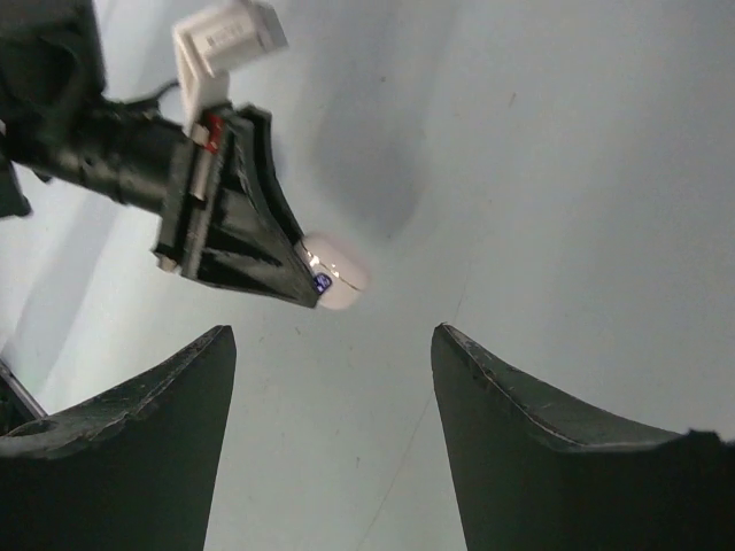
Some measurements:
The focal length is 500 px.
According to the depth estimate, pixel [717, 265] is 29 cm from the camera.
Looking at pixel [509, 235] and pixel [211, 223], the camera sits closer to pixel [211, 223].
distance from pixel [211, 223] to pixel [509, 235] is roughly 19 cm
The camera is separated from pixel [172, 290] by 46 cm.
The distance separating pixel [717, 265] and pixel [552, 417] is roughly 26 cm.
